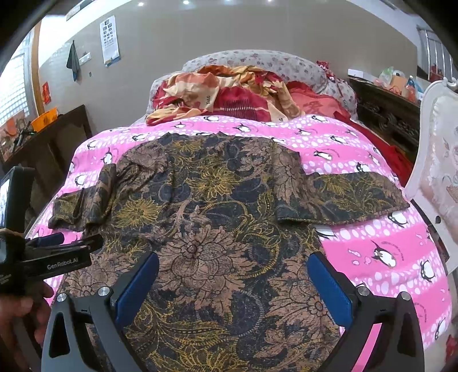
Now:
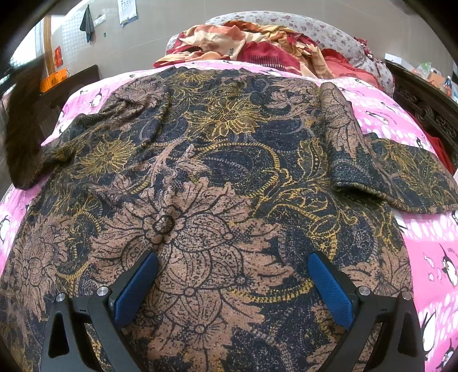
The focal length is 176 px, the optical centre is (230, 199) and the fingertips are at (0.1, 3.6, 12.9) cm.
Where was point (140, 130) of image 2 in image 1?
[158, 192]
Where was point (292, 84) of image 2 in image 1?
[255, 147]
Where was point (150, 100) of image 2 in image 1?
[157, 166]
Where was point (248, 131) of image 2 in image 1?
[228, 193]
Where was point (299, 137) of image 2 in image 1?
[258, 191]
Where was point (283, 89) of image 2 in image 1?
[249, 154]
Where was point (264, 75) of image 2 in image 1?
[236, 137]
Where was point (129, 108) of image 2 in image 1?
[142, 170]
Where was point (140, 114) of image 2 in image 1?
[153, 177]
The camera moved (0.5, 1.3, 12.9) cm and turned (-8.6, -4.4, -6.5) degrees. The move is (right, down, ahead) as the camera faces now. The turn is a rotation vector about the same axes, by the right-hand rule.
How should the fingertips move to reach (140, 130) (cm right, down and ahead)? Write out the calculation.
In image 1: (158, 192)
Lens distortion: too large to triangulate
Depth ~ 18.7 cm
Right of the camera ~ -11.3 cm
Down from the camera ~ -8.6 cm
Offset = (right, down, depth) - fingertips = (-11.3, -8.6, 18.7) - (0.1, 3.6, 12.9) = (-11.4, -12.2, 5.8) cm
Between the fingers? no
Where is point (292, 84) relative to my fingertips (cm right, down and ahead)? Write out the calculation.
In image 1: (255, 147)
Lens distortion: too large to triangulate
Depth ~ 20.5 cm
Right of the camera ~ 9.1 cm
Down from the camera ~ -16.8 cm
Offset = (right, down, depth) - fingertips = (9.1, -16.8, 20.5) - (0.1, 3.6, 12.9) = (9.0, -20.4, 7.6) cm
Between the fingers? no
